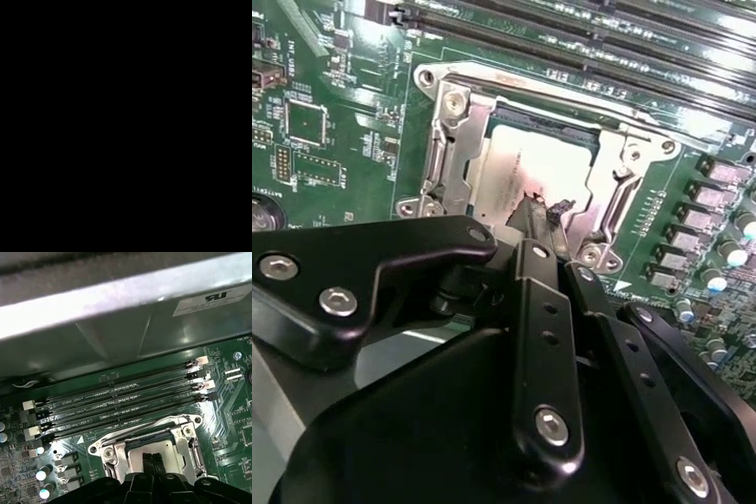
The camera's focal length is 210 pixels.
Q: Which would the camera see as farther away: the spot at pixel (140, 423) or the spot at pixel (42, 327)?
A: The spot at pixel (140, 423) lies farther out.
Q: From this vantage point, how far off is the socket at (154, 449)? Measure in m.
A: Roughly 0.172 metres from the viewpoint.
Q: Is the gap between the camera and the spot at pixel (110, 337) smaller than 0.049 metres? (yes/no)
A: no
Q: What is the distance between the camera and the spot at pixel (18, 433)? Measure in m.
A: Roughly 0.181 metres.
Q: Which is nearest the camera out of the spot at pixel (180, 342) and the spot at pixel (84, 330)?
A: The spot at pixel (84, 330), I think.
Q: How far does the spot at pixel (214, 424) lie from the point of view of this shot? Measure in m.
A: The depth is 0.180 metres.
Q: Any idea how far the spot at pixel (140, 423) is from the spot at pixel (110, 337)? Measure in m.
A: approx 0.099 metres
